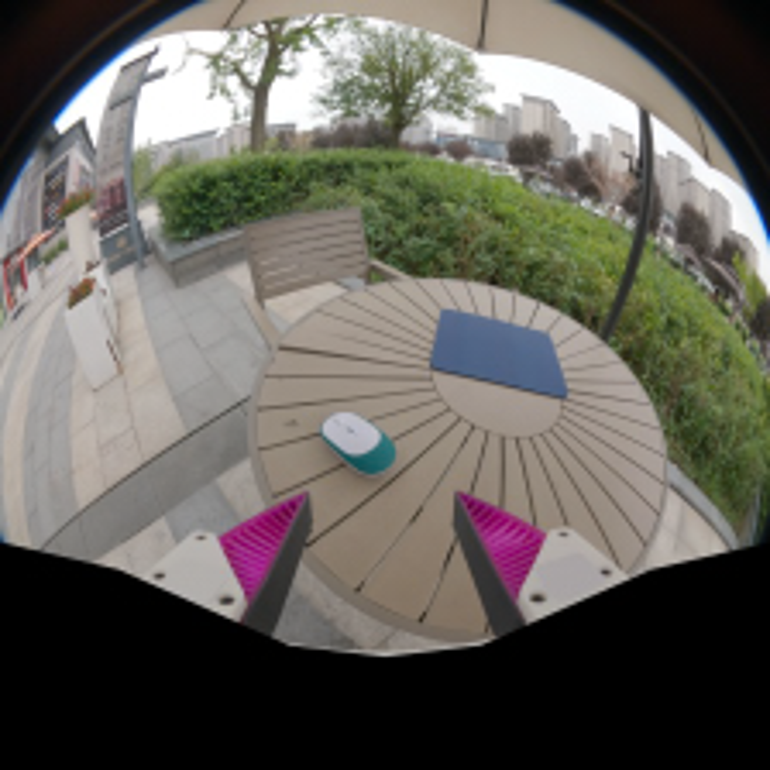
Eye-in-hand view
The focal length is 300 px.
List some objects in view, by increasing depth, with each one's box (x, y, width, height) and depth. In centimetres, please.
white and teal computer mouse: [320, 412, 75, 62]; 33.3 cm
dark blue mouse pad: [430, 309, 137, 90]; 53.5 cm
wooden chair: [244, 210, 165, 137]; 96.1 cm

